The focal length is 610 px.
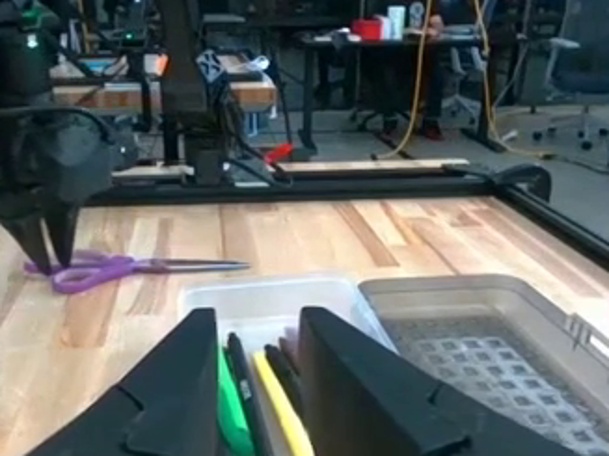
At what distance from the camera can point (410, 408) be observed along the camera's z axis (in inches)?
2.84

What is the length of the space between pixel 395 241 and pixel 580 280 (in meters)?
0.175

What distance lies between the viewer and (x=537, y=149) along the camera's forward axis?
180.20 inches

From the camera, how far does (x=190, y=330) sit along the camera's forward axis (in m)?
0.092

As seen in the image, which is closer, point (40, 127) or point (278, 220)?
point (40, 127)

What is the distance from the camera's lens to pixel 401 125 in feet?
15.548

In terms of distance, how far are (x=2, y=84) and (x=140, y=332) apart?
0.708 feet

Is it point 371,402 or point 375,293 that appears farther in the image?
point 375,293

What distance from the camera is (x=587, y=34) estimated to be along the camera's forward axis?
4.341m

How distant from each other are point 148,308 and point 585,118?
4.821 meters

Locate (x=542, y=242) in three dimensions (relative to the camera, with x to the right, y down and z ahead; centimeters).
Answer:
(24.4, 1.6, 67.0)

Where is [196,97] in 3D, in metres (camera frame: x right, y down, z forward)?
(-0.125, -0.149, 0.689)

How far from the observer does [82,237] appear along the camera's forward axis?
65.9 cm

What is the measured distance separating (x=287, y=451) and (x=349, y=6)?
13.841ft

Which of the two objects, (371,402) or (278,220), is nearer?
(371,402)

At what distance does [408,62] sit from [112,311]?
4210 mm

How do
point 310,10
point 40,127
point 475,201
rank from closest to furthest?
point 40,127 < point 475,201 < point 310,10

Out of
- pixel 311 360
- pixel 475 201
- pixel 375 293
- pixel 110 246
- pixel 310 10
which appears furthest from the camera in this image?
pixel 310 10

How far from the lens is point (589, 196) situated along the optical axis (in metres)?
3.708

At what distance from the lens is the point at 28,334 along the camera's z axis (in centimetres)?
46.0

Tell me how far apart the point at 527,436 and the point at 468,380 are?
371 millimetres

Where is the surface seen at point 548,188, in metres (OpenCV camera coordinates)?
(0.314, -0.051, 0.845)

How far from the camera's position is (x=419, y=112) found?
15.207 ft
